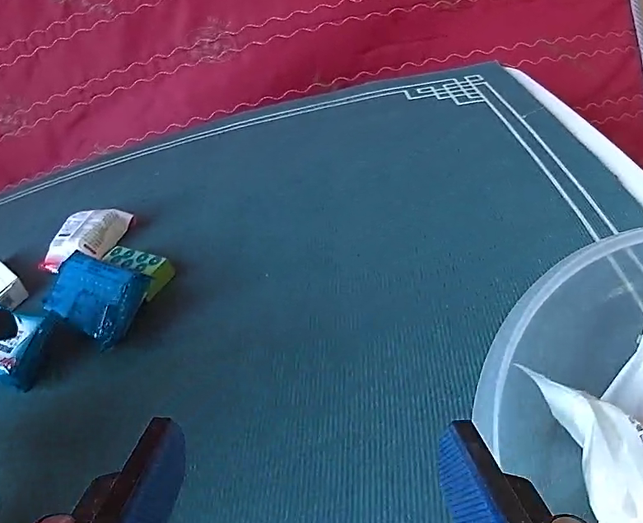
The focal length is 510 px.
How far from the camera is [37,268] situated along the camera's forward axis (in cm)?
39.0

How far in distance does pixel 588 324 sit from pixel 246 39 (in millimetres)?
558

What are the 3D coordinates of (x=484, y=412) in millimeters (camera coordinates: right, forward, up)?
(56, 161, -50)

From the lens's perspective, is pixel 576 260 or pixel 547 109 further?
pixel 547 109

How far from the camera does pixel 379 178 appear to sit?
1.205 ft

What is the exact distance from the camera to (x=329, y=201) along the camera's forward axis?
1.169 ft

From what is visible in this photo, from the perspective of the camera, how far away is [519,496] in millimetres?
81

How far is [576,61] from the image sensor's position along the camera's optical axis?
0.62 meters

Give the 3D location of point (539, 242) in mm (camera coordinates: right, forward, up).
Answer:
(125, 273, 12)

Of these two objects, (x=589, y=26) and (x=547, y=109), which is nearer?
(x=547, y=109)

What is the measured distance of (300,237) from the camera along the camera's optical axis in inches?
12.98

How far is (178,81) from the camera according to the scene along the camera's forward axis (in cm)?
62.6

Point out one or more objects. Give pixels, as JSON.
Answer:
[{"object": "clear plastic bowl", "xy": [547, 305]}]

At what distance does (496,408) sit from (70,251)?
0.32m

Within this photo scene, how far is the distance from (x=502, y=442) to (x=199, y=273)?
0.754 ft

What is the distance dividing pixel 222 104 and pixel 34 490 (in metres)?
0.54

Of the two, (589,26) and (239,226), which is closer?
(239,226)

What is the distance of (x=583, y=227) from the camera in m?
0.27
